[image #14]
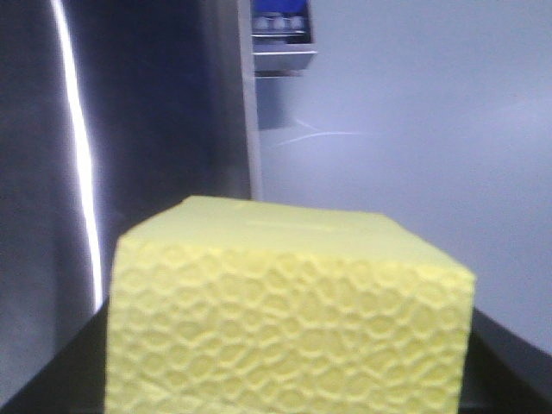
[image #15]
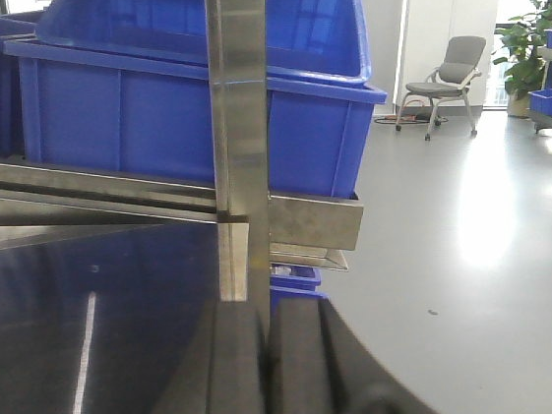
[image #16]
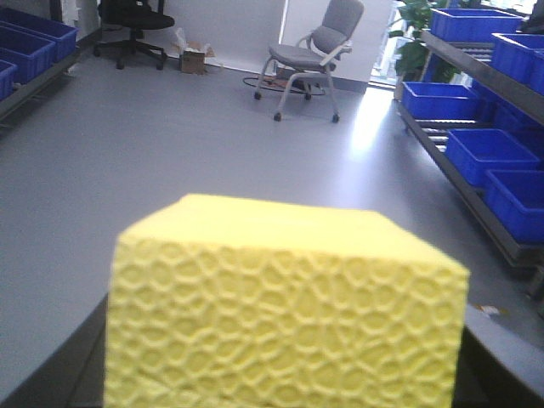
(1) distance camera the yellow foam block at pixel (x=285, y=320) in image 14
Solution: 7.9 centimetres.
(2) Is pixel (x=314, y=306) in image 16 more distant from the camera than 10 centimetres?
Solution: No.
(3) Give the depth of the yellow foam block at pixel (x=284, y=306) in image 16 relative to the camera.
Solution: 6.8 centimetres.
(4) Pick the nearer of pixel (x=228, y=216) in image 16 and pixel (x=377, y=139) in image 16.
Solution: Pixel (x=228, y=216) in image 16.
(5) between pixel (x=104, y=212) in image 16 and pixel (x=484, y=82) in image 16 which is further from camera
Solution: Pixel (x=484, y=82) in image 16.
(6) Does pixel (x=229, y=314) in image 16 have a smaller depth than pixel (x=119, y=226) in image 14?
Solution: Yes.
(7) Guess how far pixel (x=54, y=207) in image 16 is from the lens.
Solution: 181.8 centimetres.
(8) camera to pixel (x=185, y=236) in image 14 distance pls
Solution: 8.2 centimetres.
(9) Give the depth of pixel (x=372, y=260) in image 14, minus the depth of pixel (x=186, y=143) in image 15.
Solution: -55.2 centimetres.
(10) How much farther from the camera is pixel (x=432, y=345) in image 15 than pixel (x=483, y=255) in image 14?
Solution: 56.4 centimetres.
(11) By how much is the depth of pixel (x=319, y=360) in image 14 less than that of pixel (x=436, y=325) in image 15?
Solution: 162.0 centimetres.
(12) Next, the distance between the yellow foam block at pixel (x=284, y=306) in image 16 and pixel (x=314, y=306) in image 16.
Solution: 0.5 centimetres.
